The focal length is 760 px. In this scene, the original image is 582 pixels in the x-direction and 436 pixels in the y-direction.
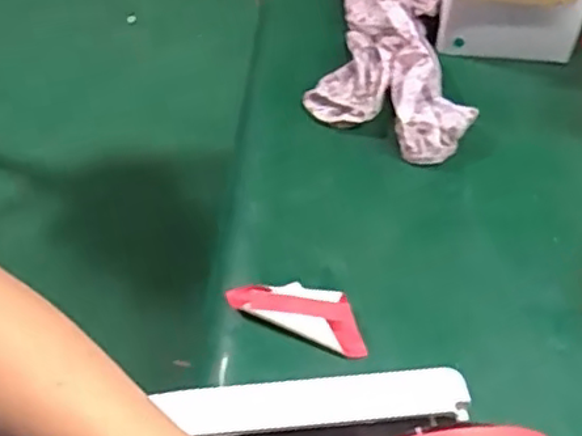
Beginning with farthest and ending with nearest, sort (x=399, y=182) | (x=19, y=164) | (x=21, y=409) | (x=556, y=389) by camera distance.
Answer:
1. (x=19, y=164)
2. (x=399, y=182)
3. (x=556, y=389)
4. (x=21, y=409)

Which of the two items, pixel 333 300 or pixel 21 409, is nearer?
pixel 21 409

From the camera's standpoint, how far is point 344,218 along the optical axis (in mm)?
665

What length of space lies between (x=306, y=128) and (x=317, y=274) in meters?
0.167

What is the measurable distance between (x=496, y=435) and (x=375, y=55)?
46.0cm

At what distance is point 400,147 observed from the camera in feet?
2.289

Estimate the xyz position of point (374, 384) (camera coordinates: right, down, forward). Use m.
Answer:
(0.045, 0.091, 0.426)

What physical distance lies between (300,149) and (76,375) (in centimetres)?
45.3

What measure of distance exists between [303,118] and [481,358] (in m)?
0.277

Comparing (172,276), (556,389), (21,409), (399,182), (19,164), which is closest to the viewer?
(21,409)

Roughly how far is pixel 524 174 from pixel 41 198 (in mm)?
1099

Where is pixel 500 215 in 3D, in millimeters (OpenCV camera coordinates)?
(178, -3, 670)

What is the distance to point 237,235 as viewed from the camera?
0.642m

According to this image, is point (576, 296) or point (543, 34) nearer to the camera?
point (576, 296)

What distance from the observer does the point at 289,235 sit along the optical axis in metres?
0.648

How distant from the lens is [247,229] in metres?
0.644

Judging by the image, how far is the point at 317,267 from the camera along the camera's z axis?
24.88 inches

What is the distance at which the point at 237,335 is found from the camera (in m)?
0.596

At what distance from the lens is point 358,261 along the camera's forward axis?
0.641m

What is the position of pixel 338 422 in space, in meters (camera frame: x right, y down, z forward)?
(0.025, 0.109, 0.414)

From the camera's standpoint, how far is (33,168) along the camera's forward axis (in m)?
1.637

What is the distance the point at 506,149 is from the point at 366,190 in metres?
0.142
